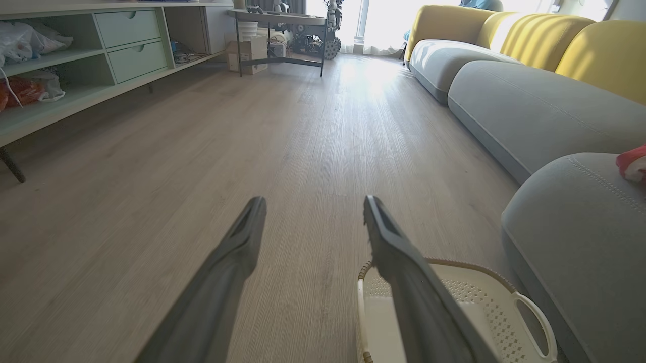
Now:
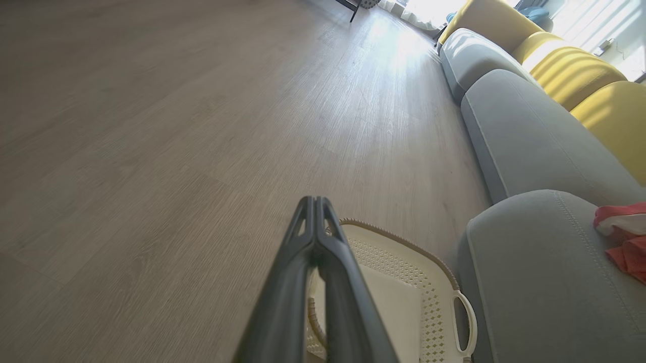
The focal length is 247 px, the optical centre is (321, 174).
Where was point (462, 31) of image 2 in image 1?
[421, 43]
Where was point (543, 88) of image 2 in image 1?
[519, 61]
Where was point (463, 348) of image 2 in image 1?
[545, 353]
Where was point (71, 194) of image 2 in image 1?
[122, 319]
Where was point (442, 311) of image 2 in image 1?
[510, 319]
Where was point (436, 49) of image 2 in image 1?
[405, 66]
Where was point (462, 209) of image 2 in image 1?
[492, 204]
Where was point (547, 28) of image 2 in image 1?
[498, 9]
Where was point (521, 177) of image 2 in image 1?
[534, 151]
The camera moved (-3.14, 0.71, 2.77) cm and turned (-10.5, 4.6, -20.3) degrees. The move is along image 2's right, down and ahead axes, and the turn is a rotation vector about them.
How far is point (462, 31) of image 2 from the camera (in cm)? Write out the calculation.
Match in image 1: (421, 43)
Lens distortion: small
Corrected for the turn = (421, 43) rotated by (10.5, -4.6, 20.3) degrees = (458, 31)
Disparity in x = 458 - 462 = -4 px, too small to triangulate
Depth by eye ≈ 226.6 cm
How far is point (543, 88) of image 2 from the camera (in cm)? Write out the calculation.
Match in image 1: (519, 61)
Lens distortion: too large to triangulate
Depth by eye ≈ 173.4 cm
